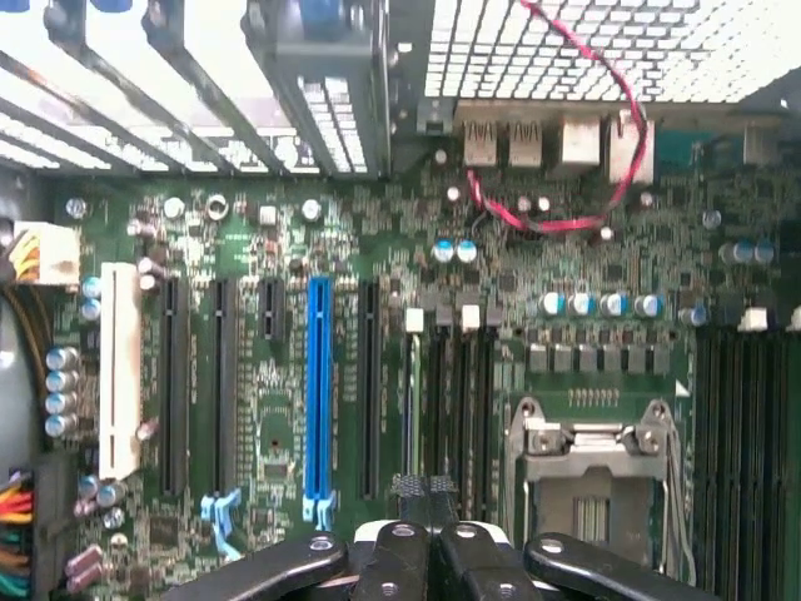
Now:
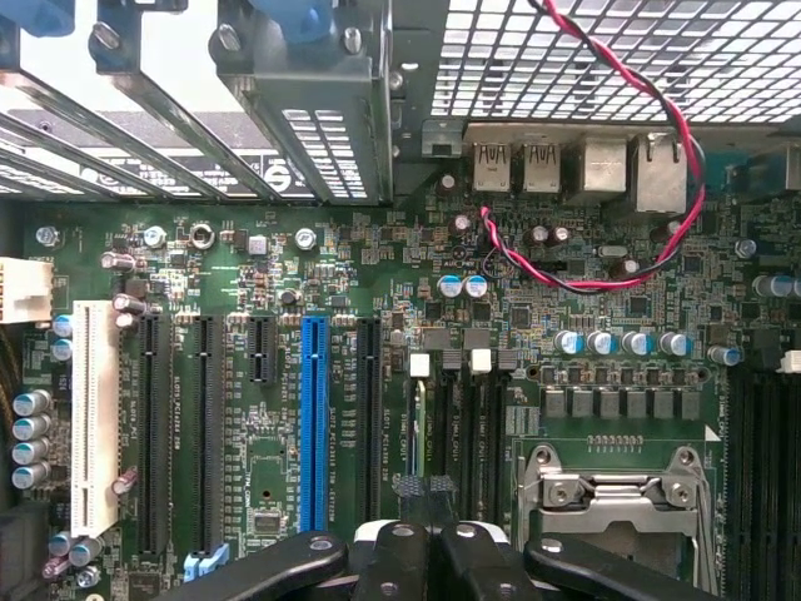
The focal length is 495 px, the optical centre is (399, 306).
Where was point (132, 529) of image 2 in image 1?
[152, 475]
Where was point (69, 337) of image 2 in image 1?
[97, 298]
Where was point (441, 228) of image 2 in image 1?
[434, 200]
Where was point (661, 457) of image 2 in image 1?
[635, 410]
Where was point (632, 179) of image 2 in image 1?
[605, 153]
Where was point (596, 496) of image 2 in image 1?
[575, 444]
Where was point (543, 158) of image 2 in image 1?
[526, 135]
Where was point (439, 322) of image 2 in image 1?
[433, 286]
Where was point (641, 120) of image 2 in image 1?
[612, 100]
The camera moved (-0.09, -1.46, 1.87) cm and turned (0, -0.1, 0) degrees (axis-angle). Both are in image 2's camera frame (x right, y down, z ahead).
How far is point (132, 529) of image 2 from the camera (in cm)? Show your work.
Same point in image 1: (152, 475)
Lens distortion: small
Corrected for the turn = (152, 475) rotated by (0, 0.1, 0) degrees = (153, 475)
Disparity in y = 475 − 529 = -54 px
Pixels from centre = 475 − 306 = 169 px
Depth = (focal length × move down − pixels from centre × move ahead) ÷ disparity = (495 × (-1.46) − 169 × 1.87) ÷ (-54) = (-722.7 − 316.03) ÷ (-54) = -1038.73 ÷ (-54) = 19.2 cm
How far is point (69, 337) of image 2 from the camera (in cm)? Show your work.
Same point in image 1: (97, 298)
Lens distortion: small
Corrected for the turn = (97, 298) rotated by (0, 0.1, 0) degrees = (98, 298)
Disparity in y = 298 − 337 = -39 px
Pixels from centre = 298 − 306 = -8 px
Depth = (focal length × move down − pixels from centre × move ahead) ÷ disparity = (495 × (-1.46) − (-8) × 1.87) ÷ (-39) = (-722.7 − (-14.96)) ÷ (-39) = -707.74 ÷ (-39) = 18.1 cm
